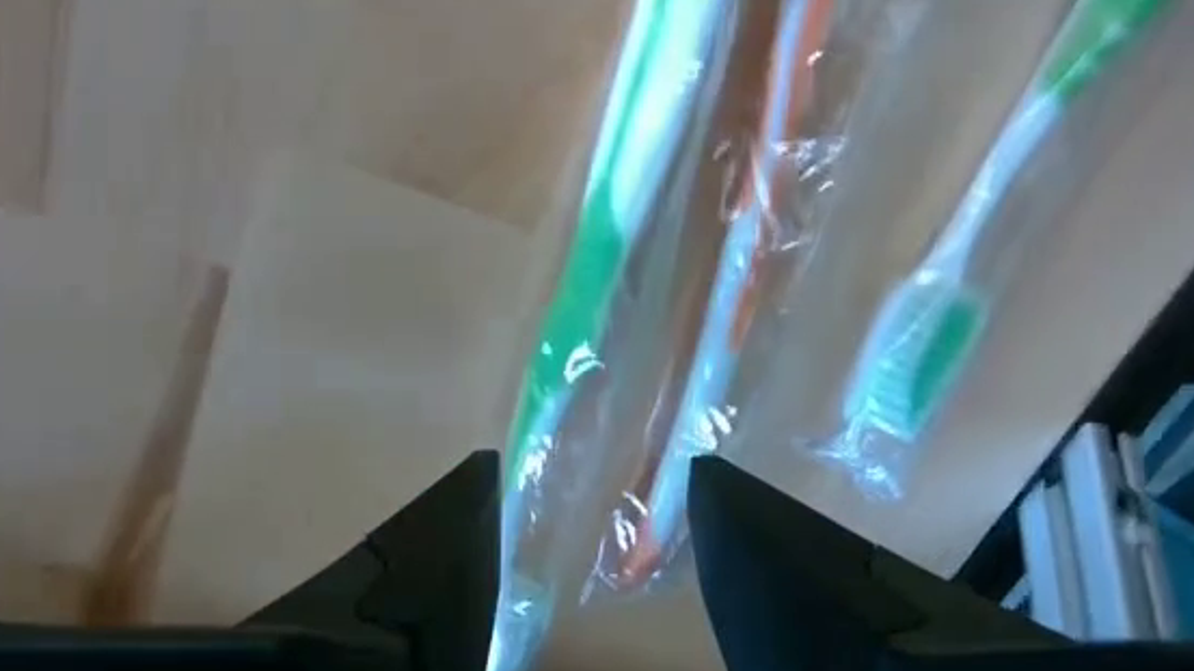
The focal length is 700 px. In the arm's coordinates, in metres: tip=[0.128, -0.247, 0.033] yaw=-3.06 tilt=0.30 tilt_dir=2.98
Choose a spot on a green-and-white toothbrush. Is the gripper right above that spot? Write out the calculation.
Green-and-white toothbrush: at (534, 482)
Where the gripper would land: (547, 424)
Gap right in the image ≈ -0.002 m
Gap up in the image ≈ -0.013 m
Image right, in the arm's axes = (cos(yaw), sin(yaw)) = (cos(-3.06), sin(-3.06)) = (-0.997, -0.082)
Image up, in the arm's axes = (-sin(yaw), cos(yaw)) = (0.082, -0.997)
Move = gap right × image right + gap up × image up = -0.002 × (-0.997, -0.082) + (-0.013) × (0.082, -0.997) = (0.001, 0.013) m
Target = tip + move = (0.128, -0.247) + (0.001, 0.013) = (0.129, -0.234) m
Distance to move = √(0.001² + 0.013²) = 0.013 m
Lined up (within 0.02 m)? 0.013 < 0.02, so yes
